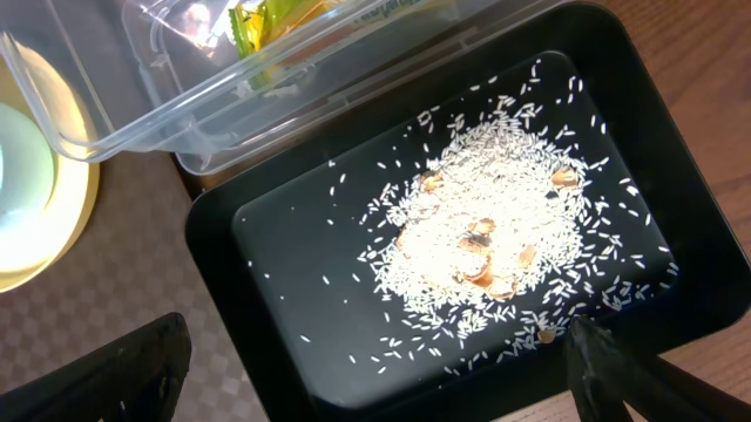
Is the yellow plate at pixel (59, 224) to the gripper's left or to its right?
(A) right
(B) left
B
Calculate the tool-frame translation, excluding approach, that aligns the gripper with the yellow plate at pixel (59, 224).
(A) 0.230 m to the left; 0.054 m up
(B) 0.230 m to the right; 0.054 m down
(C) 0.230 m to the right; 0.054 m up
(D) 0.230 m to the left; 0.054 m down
D
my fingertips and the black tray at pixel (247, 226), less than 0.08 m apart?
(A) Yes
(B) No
B
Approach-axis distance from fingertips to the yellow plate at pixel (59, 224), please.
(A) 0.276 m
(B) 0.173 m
B
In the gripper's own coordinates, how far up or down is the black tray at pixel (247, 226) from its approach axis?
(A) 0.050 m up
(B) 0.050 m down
B
